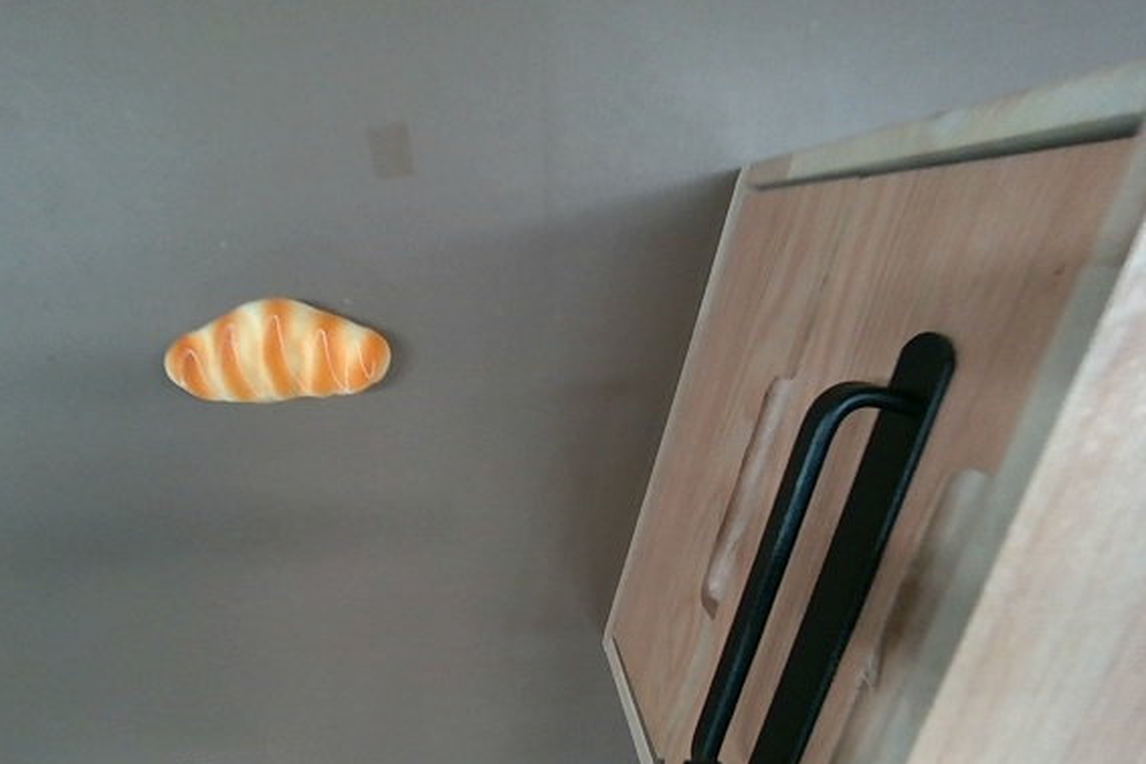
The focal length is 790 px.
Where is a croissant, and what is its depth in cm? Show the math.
Pixel: (279, 350)
Endpoints: (163, 361), (385, 339)
Apparent span = √((385 - 163)² + (361 - 339)²) = 223 px
Physical span ≈ 13.6 cm
Distance = focal length × physical span / apparent span = 790 × 13.6 / 223 = 48.2 cm
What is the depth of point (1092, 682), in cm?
22.3
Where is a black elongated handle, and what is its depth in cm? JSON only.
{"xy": [833, 579], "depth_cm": 29.4}
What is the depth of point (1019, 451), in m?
0.210
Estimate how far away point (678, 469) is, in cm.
49.2
